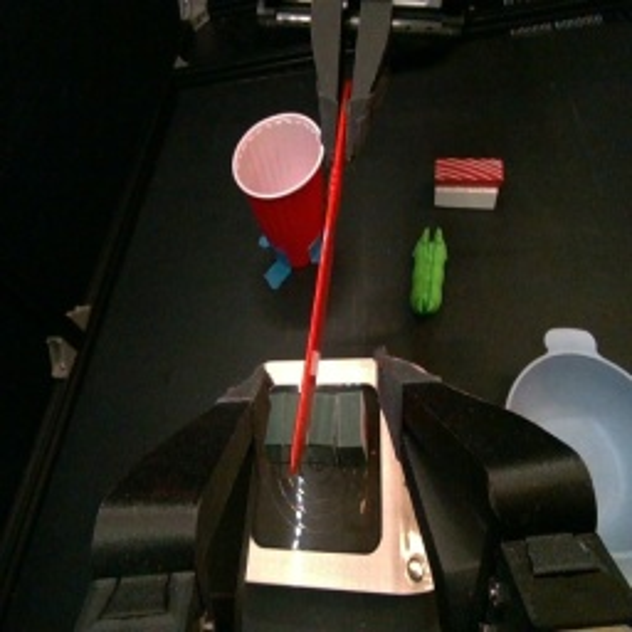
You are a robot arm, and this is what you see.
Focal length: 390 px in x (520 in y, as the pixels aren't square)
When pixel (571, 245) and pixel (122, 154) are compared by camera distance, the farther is pixel (122, 154).
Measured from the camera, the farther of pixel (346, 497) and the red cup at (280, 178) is the red cup at (280, 178).
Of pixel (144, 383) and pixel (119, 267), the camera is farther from pixel (119, 267).
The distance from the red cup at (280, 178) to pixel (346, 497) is 11.3 inches.
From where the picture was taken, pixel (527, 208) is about 17.6 inches away.
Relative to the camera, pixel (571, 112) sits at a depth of 19.4 inches.
